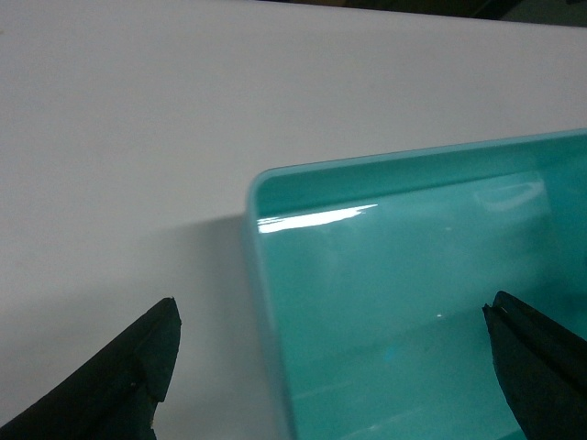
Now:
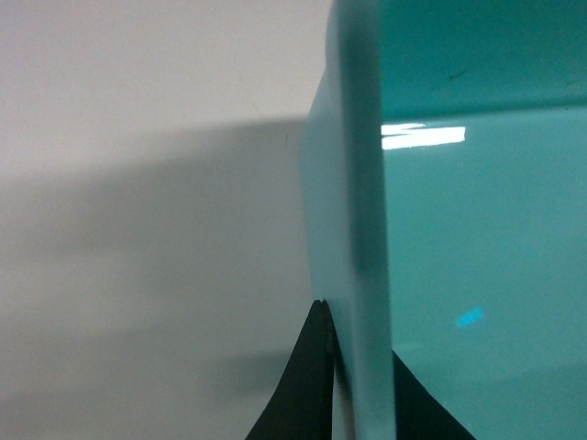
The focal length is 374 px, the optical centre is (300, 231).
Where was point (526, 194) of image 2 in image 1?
[375, 240]
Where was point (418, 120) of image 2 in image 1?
[315, 207]
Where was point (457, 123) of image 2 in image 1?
[334, 207]
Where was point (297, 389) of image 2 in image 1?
on the gripper
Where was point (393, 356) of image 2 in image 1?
on the gripper
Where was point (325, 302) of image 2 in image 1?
on the gripper
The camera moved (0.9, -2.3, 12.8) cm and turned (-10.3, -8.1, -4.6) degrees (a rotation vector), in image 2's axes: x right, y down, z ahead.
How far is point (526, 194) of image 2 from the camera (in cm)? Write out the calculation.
Match in image 1: (375, 240)
Lens distortion: small
Without the rotation = (375, 240) rotated by (10.3, 8.1, 4.6) degrees = (435, 180)
Disparity in x = 435 − 526 = -91 px
Pixels from centre = 435 − 300 = 135 px
Depth = (focal length × move right − pixels from centre × move ahead) / disparity = (374 × 0.9 − 135 × 12.8) / (-91) = (336.6 − 1728) / (-91) = -1391.4 / (-91) = 15.3 cm
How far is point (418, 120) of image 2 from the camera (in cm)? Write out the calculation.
Match in image 1: (315, 207)
Lens distortion: small
Without the rotation = (315, 207) rotated by (10.3, 8.1, 4.6) degrees = (375, 140)
Disparity in x = 375 − 418 = -43 px
Pixels from centre = 375 − 300 = 75 px
Depth = (focal length × move right − pixels from centre × move ahead) / disparity = (374 × 0.9 − 75 × 12.8) / (-43) = (336.6 − 960) / (-43) = -623.4 / (-43) = 14.5 cm
